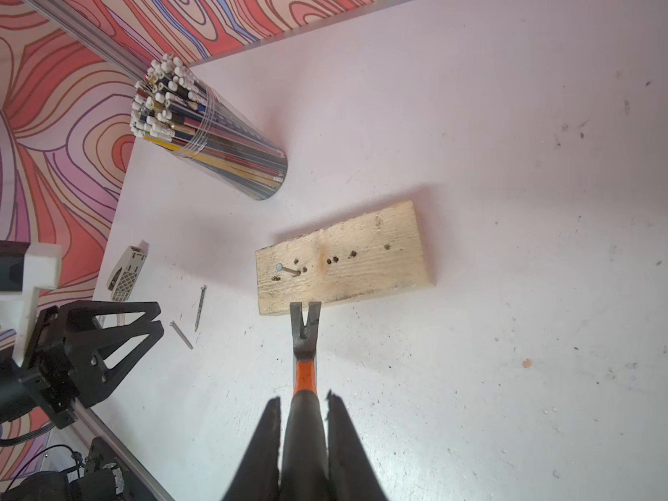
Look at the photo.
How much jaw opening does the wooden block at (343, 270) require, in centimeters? The wooden block at (343, 270): about 8.0 cm.
